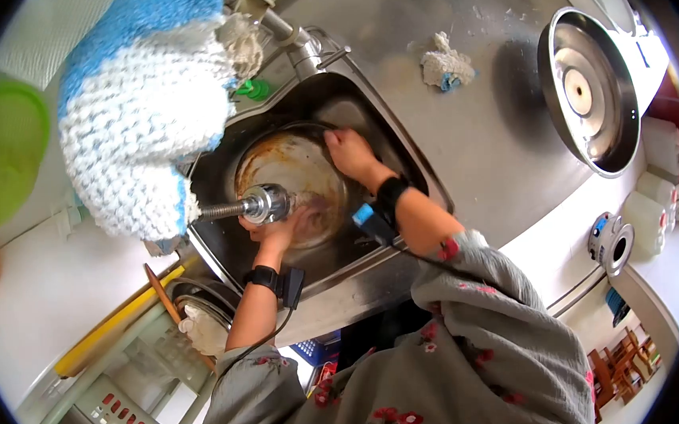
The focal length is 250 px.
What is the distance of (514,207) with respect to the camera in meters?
0.332

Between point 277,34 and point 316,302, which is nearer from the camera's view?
point 277,34

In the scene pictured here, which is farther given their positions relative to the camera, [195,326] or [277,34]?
[195,326]

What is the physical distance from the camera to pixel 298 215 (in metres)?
0.436

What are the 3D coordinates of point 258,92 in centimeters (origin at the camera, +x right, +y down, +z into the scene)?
(-12.7, -19.3, 34.3)

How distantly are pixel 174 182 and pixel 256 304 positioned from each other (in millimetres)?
260

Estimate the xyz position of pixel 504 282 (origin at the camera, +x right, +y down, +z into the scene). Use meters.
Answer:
(0.164, 0.069, 0.195)

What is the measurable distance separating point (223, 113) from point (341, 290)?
390mm

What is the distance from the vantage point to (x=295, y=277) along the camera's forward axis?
0.392m

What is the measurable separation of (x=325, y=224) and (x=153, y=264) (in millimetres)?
410

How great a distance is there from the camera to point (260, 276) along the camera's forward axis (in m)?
0.365

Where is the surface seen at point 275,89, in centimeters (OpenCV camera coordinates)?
(-10.3, -20.1, 35.5)

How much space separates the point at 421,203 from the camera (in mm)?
292

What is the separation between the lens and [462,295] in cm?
19.3

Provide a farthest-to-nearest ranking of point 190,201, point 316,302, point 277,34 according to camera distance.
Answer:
point 316,302 > point 277,34 > point 190,201

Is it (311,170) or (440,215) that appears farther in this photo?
(311,170)

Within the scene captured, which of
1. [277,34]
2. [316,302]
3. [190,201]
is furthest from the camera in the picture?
[316,302]

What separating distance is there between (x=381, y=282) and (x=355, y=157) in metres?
0.227

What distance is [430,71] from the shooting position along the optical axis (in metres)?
0.278

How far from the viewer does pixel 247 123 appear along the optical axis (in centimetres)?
54.8

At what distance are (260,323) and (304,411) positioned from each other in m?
0.161

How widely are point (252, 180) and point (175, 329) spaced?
0.479 meters

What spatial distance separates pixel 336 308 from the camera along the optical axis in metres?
0.460
